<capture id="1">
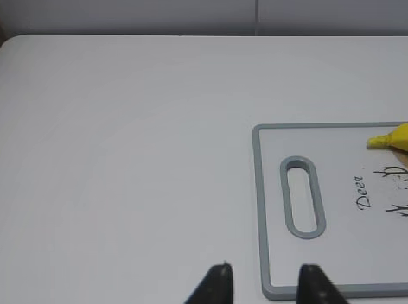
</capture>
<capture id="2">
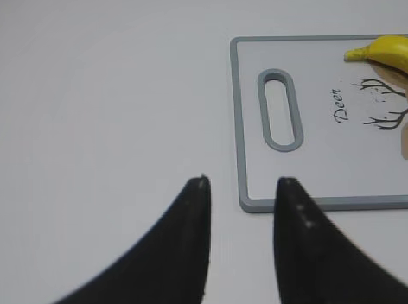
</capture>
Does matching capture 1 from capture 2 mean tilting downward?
no
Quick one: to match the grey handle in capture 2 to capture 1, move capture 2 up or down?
down
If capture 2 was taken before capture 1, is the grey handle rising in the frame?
no
